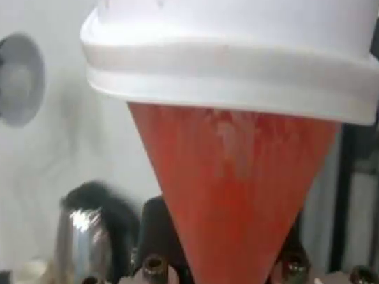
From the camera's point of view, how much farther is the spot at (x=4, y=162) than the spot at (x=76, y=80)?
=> 0.264m
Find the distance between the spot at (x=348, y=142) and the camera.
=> 1.048m
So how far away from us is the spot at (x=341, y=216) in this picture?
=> 1.128m
